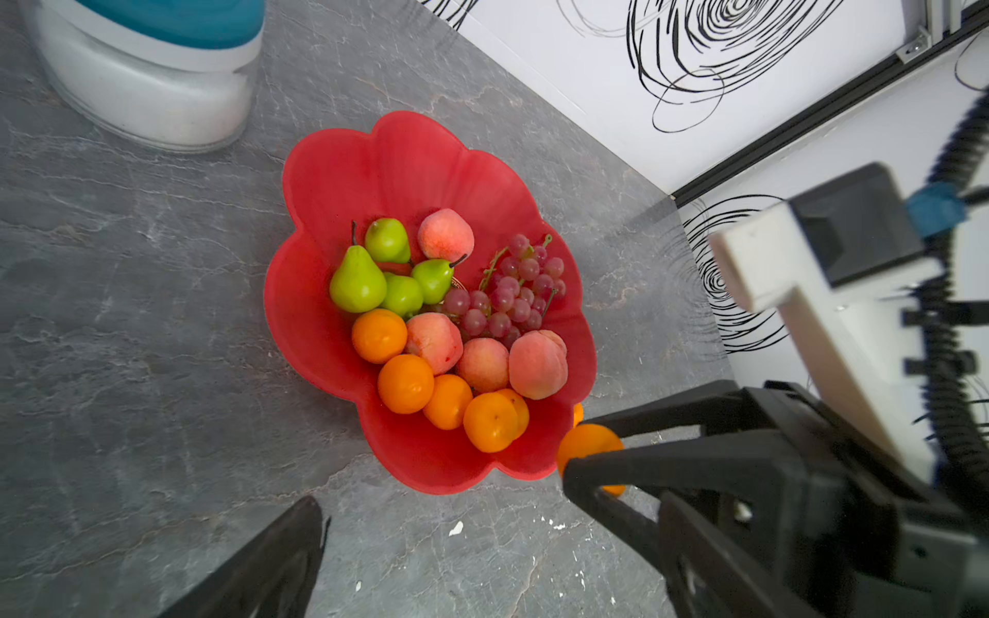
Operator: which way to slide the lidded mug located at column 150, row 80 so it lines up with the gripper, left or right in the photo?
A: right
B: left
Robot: A
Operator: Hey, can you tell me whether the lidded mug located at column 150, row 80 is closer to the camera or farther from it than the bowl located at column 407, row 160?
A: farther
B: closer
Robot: B
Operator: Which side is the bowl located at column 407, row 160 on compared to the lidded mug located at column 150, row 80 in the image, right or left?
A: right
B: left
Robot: A
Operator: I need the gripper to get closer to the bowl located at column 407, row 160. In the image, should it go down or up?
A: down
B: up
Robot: B
